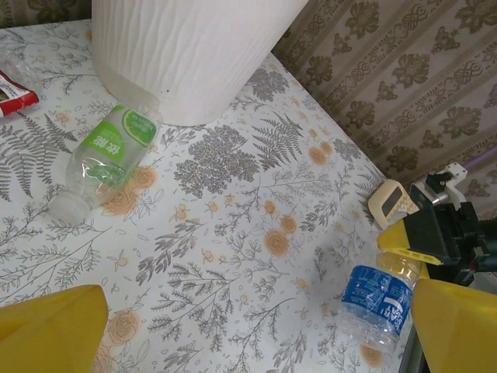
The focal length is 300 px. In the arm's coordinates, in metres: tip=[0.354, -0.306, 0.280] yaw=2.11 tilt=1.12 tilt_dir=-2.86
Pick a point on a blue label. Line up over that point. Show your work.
Blue label: pixel (373, 289)
Spot straight below the gripper: (128, 363)
Offset right in the image ≈ 0.219 m
Offset up in the image ≈ 0.066 m
Image right, in the arm's axes = (cos(yaw), sin(yaw)) = (cos(2.11), sin(2.11)) = (-0.513, 0.858)
Image up, in the arm's axes = (-sin(yaw), cos(yaw)) = (-0.858, -0.513)
Move = offset right × image right + offset up × image up = 0.219 × (-0.513, 0.858) + 0.066 × (-0.858, -0.513) = (-0.169, 0.154) m
Goal = tip + move = (0.354, -0.306) + (-0.169, 0.154) = (0.185, -0.152) m
Distance to move = √((-0.169)² + 0.154²) = 0.229 m
Lined up already (within 0.02 m)? 0.229 ≥ 0.02, so no
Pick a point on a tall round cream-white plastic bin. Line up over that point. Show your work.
Tall round cream-white plastic bin: pixel (182, 57)
Spot straight below the gripper: (128, 363)
Offset right in the image ≈ -0.024 m, ignoring height (the point only appears right of the landing spot because of the viewpoint)
Offset up in the image ≈ 0.286 m
Image right, in the arm's axes = (cos(yaw), sin(yaw)) = (cos(2.11), sin(2.11)) = (-0.513, 0.858)
Image up, in the arm's axes = (-sin(yaw), cos(yaw)) = (-0.858, -0.513)
Move = offset right × image right + offset up × image up = -0.024 × (-0.513, 0.858) + 0.286 × (-0.858, -0.513) = (-0.233, -0.167) m
Goal = tip + move = (0.354, -0.306) + (-0.233, -0.167) = (0.121, -0.473) m
Distance to move = √((-0.233)² + (-0.167)²) = 0.287 m
Lined up already (within 0.02 m)? 0.287 ≥ 0.02, so no
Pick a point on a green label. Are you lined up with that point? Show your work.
Green label: pixel (138, 127)
Spot straight below the gripper: (128, 363)
Offset right in the image ≈ -0.047 m, ignoring height (the point only appears right of the landing spot because of the viewpoint)
Offset up in the image ≈ 0.229 m
Image right, in the arm's axes = (cos(yaw), sin(yaw)) = (cos(2.11), sin(2.11)) = (-0.513, 0.858)
Image up, in the arm's axes = (-sin(yaw), cos(yaw)) = (-0.858, -0.513)
Move = offset right × image right + offset up × image up = -0.047 × (-0.513, 0.858) + 0.229 × (-0.858, -0.513) = (-0.172, -0.158) m
Goal = tip + move = (0.354, -0.306) + (-0.172, -0.158) = (0.182, -0.464) m
Distance to move = √((-0.172)² + (-0.158)²) = 0.234 m
Lined up (within 0.02 m)? 0.234 ≥ 0.02, so no
